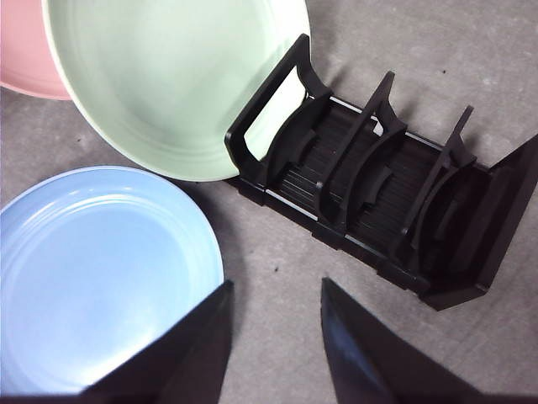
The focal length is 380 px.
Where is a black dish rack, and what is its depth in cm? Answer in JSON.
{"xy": [452, 198], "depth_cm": 29.4}
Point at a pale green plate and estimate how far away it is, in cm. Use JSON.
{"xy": [161, 73], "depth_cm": 27.1}
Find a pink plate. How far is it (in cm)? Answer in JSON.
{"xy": [29, 71], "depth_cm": 30.4}
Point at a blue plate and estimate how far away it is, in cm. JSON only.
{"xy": [111, 254], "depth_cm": 30.2}
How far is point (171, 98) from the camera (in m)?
0.28
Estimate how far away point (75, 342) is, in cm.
27.9
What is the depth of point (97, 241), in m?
0.31
